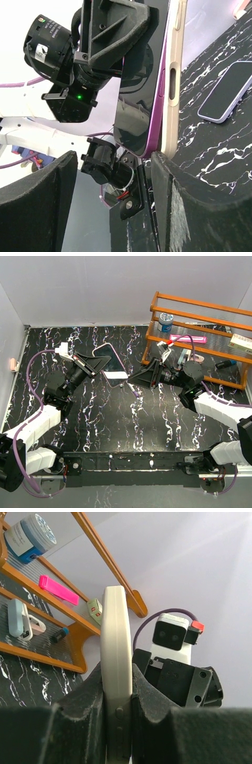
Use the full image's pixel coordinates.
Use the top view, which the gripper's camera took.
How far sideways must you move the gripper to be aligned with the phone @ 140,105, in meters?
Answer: For the phone @ 140,105: 0.020 m to the right.
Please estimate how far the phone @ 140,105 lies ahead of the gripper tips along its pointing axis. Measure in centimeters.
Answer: Approximately 3.3 cm.
